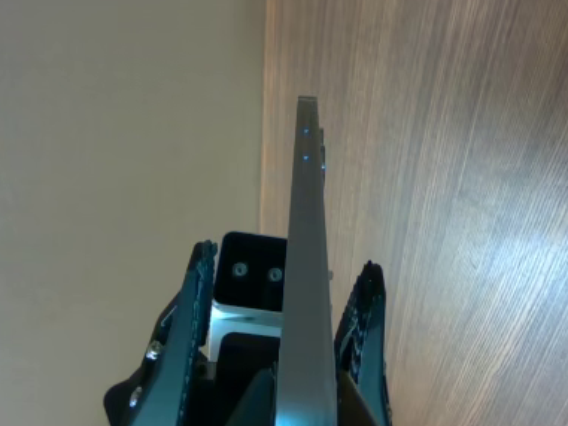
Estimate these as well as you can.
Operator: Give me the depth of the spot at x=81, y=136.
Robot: Around 48.6 cm.
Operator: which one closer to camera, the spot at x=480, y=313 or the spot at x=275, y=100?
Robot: That would be the spot at x=480, y=313.
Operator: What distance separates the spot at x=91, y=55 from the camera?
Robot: The depth is 45.6 cm.
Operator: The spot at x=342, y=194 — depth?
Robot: Roughly 55.7 cm from the viewpoint.
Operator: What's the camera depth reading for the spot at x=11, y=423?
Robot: 60.2 cm from the camera.
